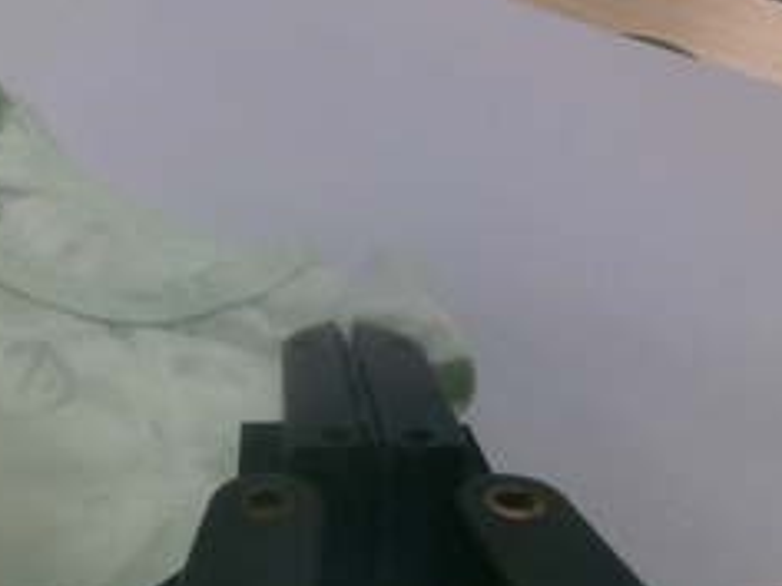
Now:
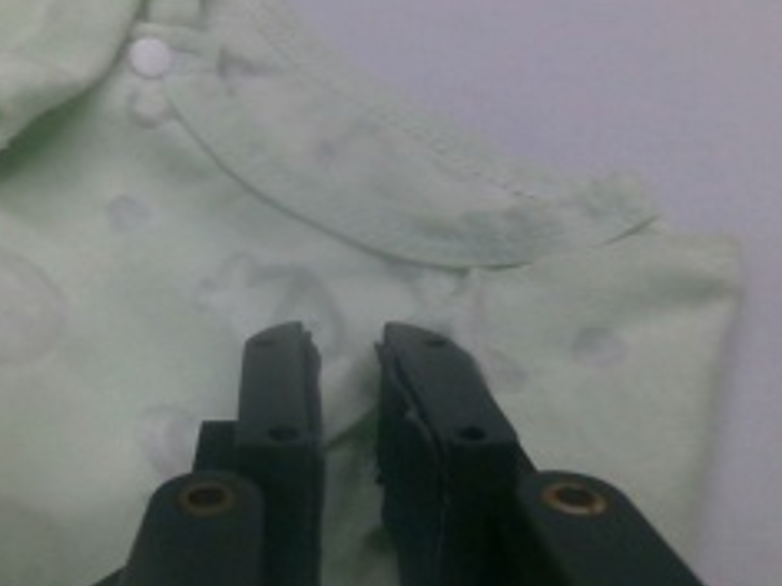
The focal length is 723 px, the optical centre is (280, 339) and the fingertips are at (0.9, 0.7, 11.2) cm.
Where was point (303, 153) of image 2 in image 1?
[52, 254]
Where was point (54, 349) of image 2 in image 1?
out of view
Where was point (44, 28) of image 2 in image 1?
out of view
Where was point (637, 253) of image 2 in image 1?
[300, 291]
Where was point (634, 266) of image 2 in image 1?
[296, 302]
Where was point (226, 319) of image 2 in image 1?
out of view
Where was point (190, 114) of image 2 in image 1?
out of view
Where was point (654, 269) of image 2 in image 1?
[312, 302]
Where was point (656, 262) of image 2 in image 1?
[314, 297]
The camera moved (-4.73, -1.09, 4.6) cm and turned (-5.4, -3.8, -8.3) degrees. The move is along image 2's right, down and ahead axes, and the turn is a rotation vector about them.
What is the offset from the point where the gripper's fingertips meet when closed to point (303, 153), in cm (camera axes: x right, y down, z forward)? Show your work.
In image 1: (52, 254)
Lens distortion: small
Corrected for the turn = (52, 254) rotated by (5.4, 3.8, 8.3) degrees = (120, 158)
Parallax in x = 120 − 303 = -183 px
Pixels from centre = 120 − 280 = -160 px
Depth = (focal length × move right − pixels from centre × move ahead) / parallax = (723 × (-4.73) − (-160) × 4.6) / (-183) = (-3419.79 − (-736)) / (-183) = -2683.79 / (-183) = 14.7 cm
Right of the camera = (x − centre x) × depth / focal length = (303 − 280) × 14.7 / 723 = 0.5 cm
Down from the camera = (y − centre y) × depth / focal length = (153 − 339) × 14.7 / 723 = -3.8 cm
From the fingertips = (right, down, depth) − fingertips = (0.5, -3.8, 14.7) − (0.9, 0.7, 11.2) = (-0.4, -4.5, 3.5) cm
Between the fingers? no
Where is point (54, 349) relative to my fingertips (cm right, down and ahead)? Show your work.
In image 1: out of view, so can't triangulate
Depth ≈ 11.9 cm
Right of the camera = (x − centre x) × depth / focal length = (54 − 280) × 11.9 / 723 = -3.7 cm
Down from the camera = (y − centre y) × depth / focal length = (349 − 339) × 11.9 / 723 = 0.2 cm
From the fingertips = (right, down, depth) − fingertips = (-3.7, 0.2, 11.9) − (0.9, 0.7, 11.2) = (-4.6, -0.5, 0.7) cm
Between the fingers? maybe
